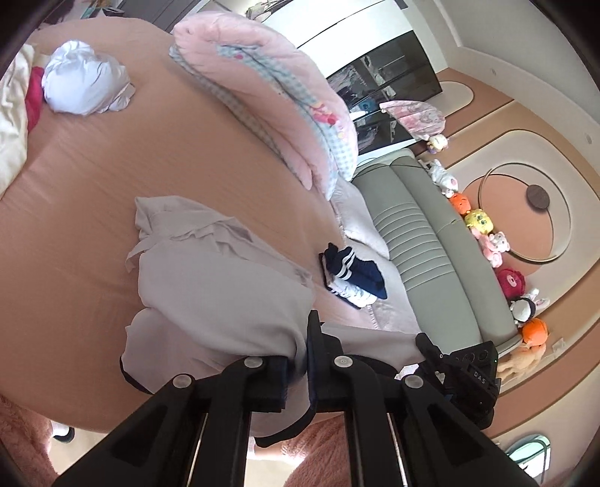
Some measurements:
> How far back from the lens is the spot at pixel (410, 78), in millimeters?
1508 mm
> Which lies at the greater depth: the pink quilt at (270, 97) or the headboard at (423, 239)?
The headboard
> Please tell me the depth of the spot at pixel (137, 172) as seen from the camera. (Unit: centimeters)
27.4 cm
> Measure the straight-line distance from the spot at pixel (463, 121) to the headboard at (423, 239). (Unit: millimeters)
1309 mm
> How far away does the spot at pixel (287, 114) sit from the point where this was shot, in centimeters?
65.5 cm
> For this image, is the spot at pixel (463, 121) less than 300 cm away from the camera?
Yes
